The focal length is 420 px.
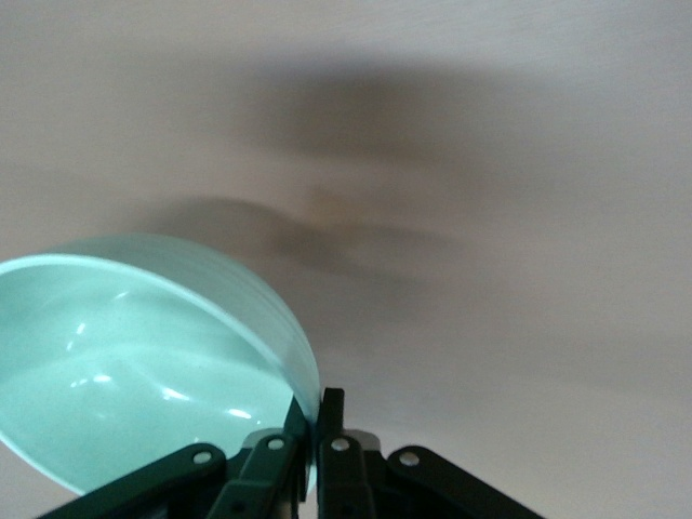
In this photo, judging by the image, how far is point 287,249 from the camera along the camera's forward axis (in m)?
0.213

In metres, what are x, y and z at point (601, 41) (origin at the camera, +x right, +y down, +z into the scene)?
(0.094, -0.082, 0.154)

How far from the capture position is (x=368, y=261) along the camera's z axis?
209 millimetres

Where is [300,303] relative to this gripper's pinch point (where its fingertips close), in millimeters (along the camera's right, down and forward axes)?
(-16, -37, 63)

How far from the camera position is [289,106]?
0.181 m

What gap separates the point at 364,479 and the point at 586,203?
0.150m

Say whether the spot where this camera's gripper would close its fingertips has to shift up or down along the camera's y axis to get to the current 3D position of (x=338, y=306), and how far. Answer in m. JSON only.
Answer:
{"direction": "up", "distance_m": 0.036}

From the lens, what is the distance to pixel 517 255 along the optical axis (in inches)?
7.72

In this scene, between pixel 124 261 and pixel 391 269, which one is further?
pixel 391 269

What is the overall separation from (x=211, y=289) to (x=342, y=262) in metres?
0.092

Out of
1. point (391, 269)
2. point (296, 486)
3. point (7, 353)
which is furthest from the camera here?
point (391, 269)

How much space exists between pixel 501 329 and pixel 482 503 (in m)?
0.133

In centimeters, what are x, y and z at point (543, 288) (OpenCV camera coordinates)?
(9.4, 1.3, 20.2)

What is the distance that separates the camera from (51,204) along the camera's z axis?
0.726ft

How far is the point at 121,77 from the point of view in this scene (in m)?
0.186

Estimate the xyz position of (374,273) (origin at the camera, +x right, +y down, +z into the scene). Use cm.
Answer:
(1.3, 0.6, 21.2)

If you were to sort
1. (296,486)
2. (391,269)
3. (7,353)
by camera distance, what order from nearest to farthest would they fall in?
1. (296,486)
2. (7,353)
3. (391,269)

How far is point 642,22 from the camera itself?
0.150 m

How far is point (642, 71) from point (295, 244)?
16.1cm

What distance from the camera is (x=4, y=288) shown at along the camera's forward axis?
148 mm

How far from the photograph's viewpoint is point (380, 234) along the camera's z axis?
0.662ft

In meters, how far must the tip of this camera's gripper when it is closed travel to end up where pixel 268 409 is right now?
0.046

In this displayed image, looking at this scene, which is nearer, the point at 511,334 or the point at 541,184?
the point at 541,184

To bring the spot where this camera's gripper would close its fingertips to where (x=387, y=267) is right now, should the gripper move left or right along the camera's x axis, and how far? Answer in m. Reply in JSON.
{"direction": "right", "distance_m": 0.030}

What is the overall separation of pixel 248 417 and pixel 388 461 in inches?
4.42

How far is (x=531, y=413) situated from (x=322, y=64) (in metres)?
0.214

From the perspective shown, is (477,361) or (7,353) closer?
(7,353)
